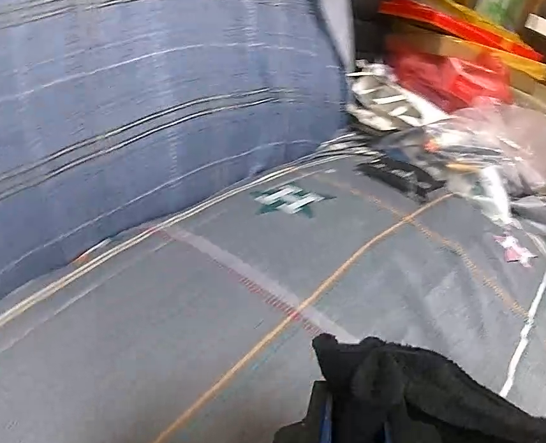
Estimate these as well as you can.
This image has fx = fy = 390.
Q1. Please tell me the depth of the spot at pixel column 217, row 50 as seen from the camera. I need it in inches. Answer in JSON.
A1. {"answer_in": 18.2}

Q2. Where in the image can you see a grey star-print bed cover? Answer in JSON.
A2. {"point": [169, 357]}

